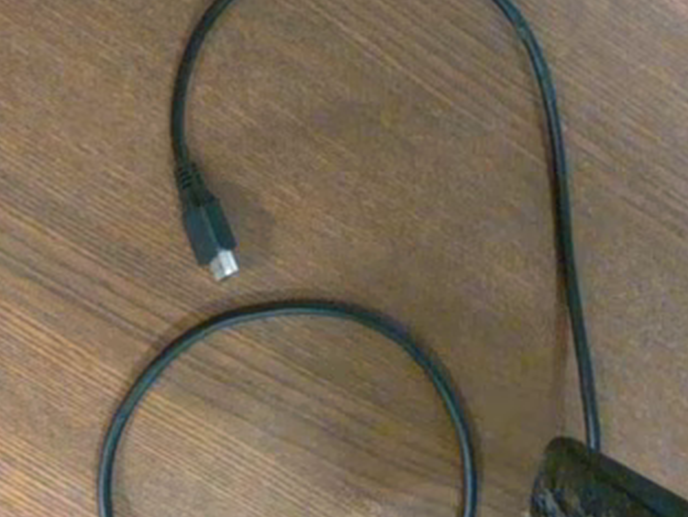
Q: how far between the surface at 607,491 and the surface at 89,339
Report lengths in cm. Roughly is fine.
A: 24 centimetres
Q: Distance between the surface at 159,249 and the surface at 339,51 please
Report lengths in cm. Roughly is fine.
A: 12 centimetres
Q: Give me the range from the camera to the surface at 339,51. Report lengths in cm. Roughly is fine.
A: 33 centimetres
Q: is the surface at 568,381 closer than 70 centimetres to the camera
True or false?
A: True
